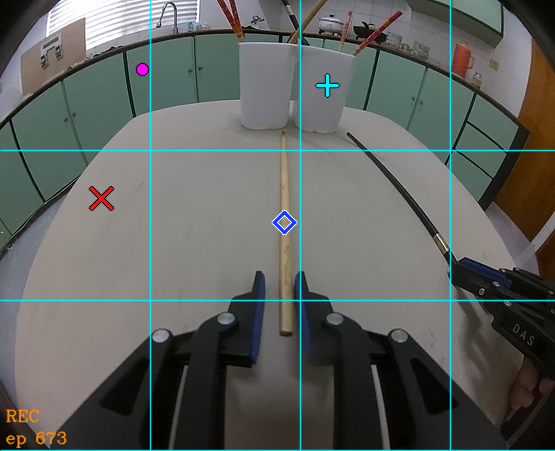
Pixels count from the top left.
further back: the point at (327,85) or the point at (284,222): the point at (327,85)
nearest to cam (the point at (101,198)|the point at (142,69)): the point at (101,198)
